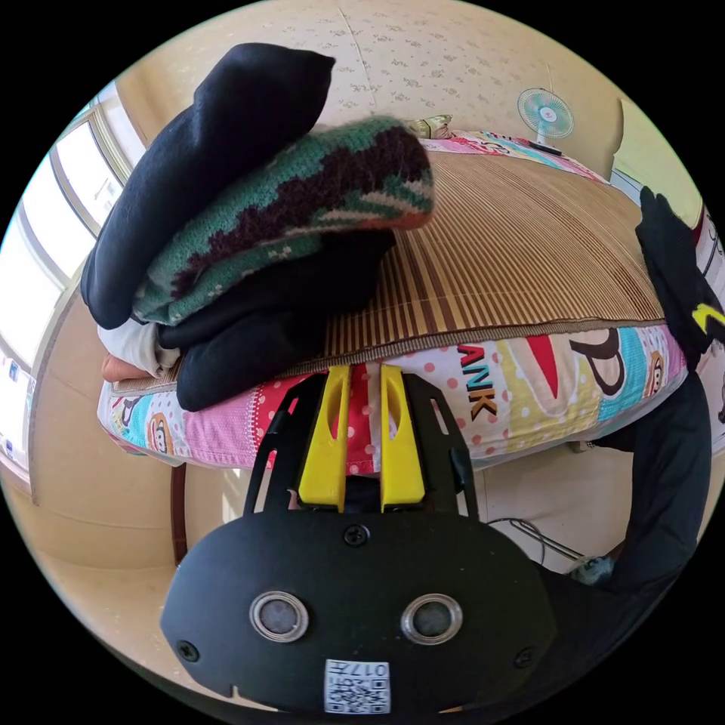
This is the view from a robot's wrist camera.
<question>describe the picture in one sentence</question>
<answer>A fisheye view from a black gripper with yellow fingers, facing a bed with a striped mat and a stack of folded dark and knitted clothes on it.</answer>
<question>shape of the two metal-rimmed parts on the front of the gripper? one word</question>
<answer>Round</answer>
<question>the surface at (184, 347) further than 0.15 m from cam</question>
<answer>yep</answer>
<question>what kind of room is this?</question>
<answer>It looks like a bedroom with patterned wallpaper and a window on the left.</answer>
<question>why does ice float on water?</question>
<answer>Ice is less dense than liquid water.</answer>
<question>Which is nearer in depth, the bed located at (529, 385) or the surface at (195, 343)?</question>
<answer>bed located at (529, 385)</answer>
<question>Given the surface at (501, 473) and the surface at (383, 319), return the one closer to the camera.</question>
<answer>surface at (383, 319)</answer>
